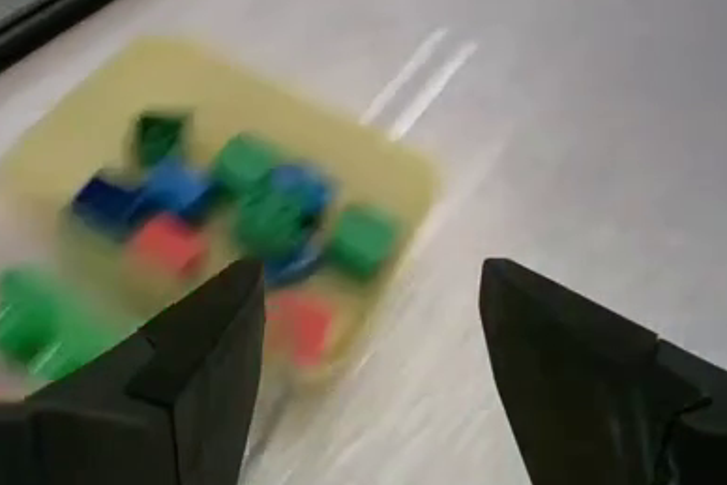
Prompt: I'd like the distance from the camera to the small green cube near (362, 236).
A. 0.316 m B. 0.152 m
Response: A.

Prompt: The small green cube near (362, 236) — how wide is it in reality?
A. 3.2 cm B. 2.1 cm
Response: A.

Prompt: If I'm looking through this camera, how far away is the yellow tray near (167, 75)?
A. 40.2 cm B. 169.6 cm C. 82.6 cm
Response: A.

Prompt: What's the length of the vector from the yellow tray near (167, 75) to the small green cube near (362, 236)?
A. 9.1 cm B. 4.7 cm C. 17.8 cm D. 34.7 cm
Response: C.

